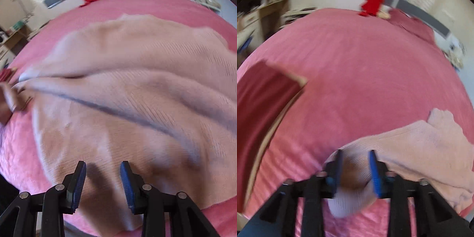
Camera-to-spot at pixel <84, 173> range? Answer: 3.8 in.
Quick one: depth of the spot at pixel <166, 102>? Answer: 4.7 in.
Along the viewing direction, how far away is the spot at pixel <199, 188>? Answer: 3.5 in.
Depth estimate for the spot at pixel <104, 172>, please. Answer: 4.5 in.
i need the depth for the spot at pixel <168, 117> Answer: 4.4 in.
